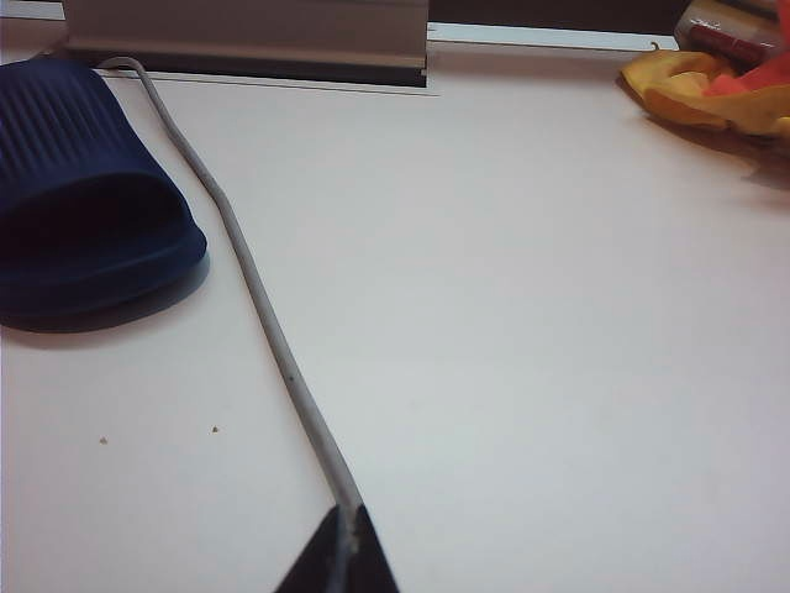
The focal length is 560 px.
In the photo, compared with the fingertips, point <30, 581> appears lower.
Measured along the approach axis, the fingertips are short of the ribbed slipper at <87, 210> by 206 millimeters.
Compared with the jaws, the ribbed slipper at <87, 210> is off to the left.
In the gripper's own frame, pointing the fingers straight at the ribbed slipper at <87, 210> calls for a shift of 159 millimeters to the left and 34 millimeters down.
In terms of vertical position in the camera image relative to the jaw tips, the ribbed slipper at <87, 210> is further up.
